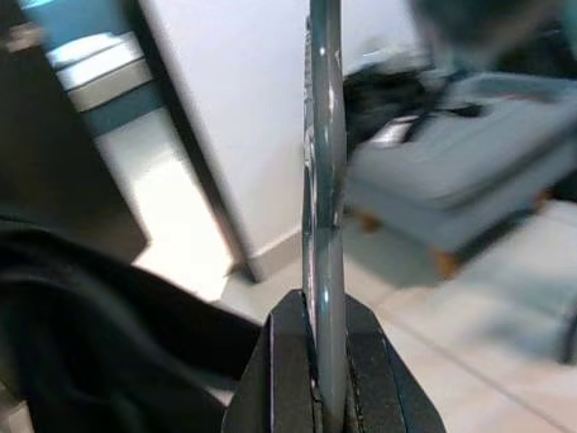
Okay, how far behind point [341, 393] does point [199, 133] sit? Tell me briefly. 116.7 cm farther.
What's the depth of point [138, 5] in this frame? Answer in a sentence. It's 109.8 cm away.
camera to point [347, 388] distance pls
Tell me briefly. 7.5 cm, roughly.
depth from camera for point [238, 415]
Tell me briefly. Estimated at 7.1 cm.
Point [359, 417] and point [151, 53]: which one is nearer to the camera? Answer in a sentence. Point [359, 417] sits closer.
Distance from point [238, 415] to point [138, 5]? Tell me briefly. Estimated: 117.6 cm.
